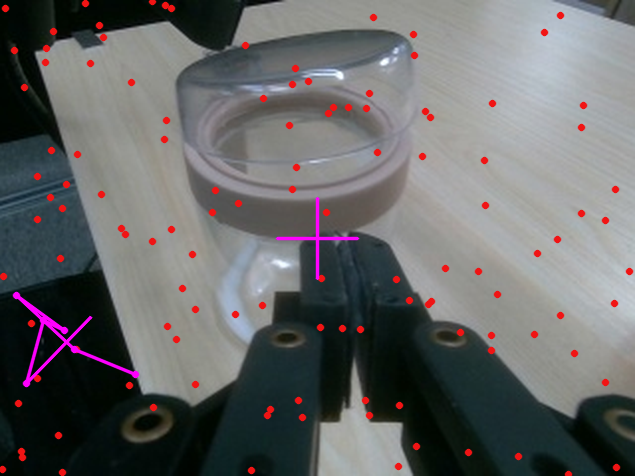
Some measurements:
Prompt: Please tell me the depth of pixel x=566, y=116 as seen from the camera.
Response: 347 mm.

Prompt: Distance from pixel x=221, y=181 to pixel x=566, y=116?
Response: 326 mm.

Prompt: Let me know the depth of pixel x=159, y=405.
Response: 59 mm.

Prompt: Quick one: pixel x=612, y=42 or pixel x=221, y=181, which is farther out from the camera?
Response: Pixel x=612, y=42.

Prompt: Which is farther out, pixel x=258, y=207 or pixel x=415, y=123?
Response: Pixel x=415, y=123.

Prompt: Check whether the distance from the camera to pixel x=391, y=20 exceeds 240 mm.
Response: Yes.

